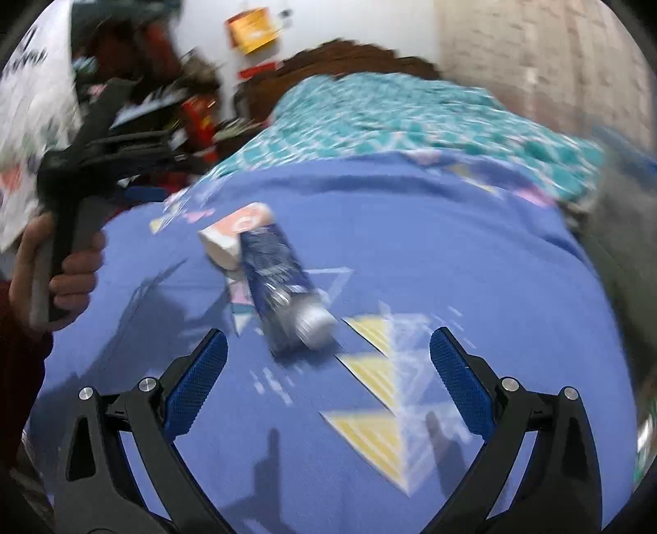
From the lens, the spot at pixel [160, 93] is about one thousand two hundred forty-two millimetres away.
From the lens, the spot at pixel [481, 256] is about two hundred forty-five millimetres away.
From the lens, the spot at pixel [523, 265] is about two hundred twenty-one millimetres away.
